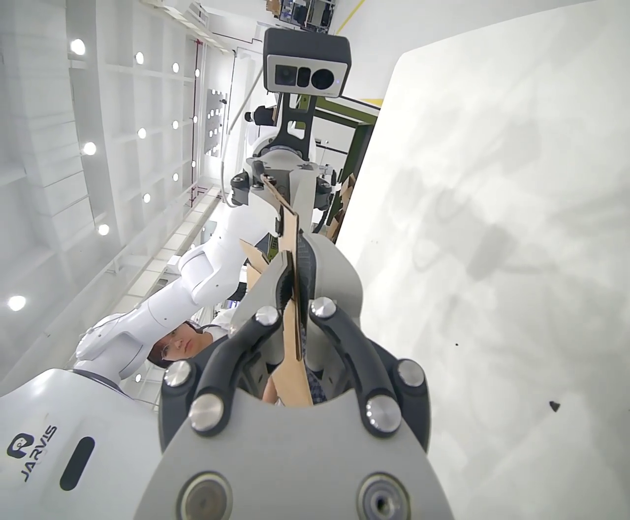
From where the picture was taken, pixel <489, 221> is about 232 mm away.
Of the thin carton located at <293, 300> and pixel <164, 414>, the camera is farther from the thin carton located at <293, 300>.
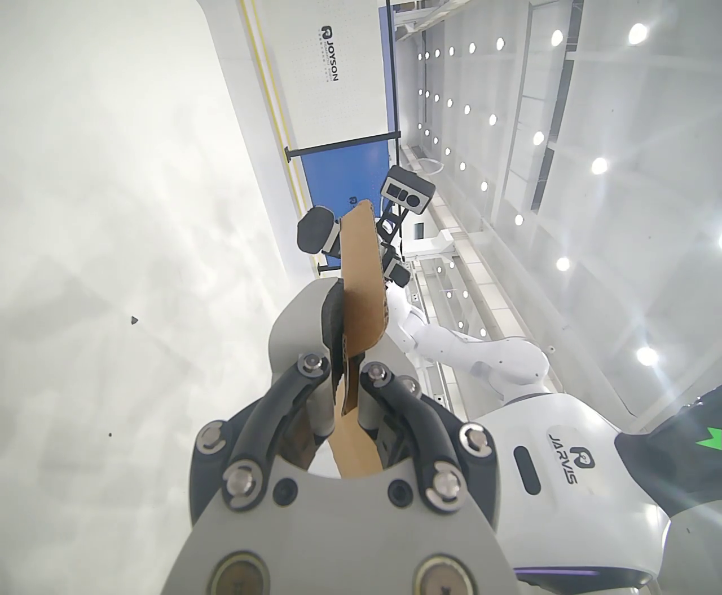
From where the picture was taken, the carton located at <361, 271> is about 124 mm away.
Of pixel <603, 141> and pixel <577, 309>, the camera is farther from pixel <577, 309>.
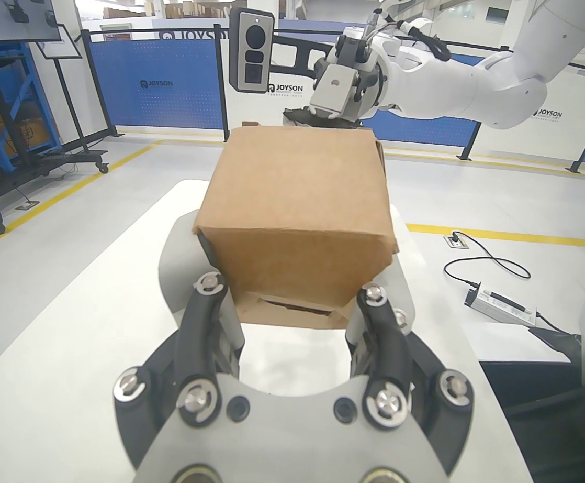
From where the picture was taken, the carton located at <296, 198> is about 92 mm away.
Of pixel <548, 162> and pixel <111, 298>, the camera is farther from pixel <548, 162>.
